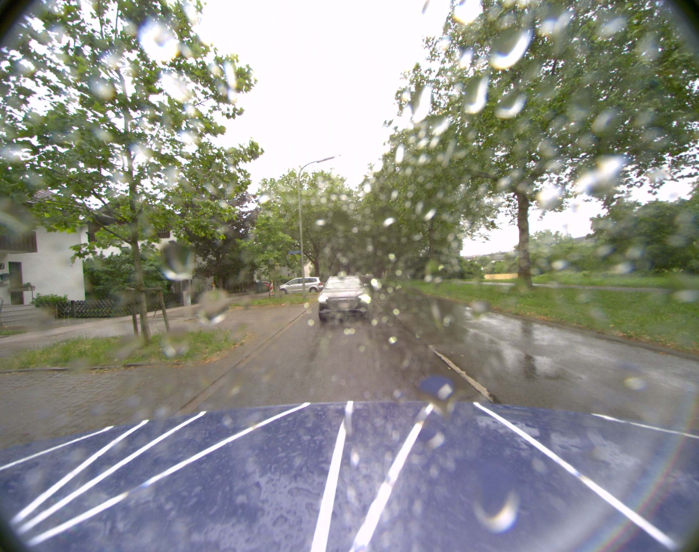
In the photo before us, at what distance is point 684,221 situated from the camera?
61.6 feet

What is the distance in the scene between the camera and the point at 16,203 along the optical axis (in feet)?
11.5

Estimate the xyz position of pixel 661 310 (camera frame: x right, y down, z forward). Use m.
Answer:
(8.50, 0.88, 6.71)

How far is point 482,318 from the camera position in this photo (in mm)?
8538

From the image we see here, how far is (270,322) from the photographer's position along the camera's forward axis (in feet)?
31.4

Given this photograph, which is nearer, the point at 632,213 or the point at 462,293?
the point at 462,293

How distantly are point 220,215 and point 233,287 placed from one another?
1845cm

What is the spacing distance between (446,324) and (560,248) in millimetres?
51984

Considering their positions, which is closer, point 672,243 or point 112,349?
point 112,349

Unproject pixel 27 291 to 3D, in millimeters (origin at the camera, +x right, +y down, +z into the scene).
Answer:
(-15327, 610, 11633)

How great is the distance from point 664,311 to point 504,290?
742cm

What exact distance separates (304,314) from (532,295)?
1065 centimetres

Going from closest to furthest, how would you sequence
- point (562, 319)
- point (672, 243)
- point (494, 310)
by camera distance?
point (562, 319) → point (494, 310) → point (672, 243)

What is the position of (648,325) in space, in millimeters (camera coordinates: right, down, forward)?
(6947, 1099, 5732)

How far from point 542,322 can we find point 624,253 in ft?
86.2

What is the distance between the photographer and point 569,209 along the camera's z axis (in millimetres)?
14349

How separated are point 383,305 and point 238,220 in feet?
54.7

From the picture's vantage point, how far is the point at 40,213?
4.73 m

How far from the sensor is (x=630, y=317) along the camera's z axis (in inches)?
247

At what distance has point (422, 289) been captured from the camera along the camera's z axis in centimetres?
2072

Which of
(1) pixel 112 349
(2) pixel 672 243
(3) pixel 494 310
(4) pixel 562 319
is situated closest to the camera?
(1) pixel 112 349

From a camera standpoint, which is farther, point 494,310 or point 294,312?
point 294,312

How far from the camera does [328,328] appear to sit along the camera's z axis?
800 cm
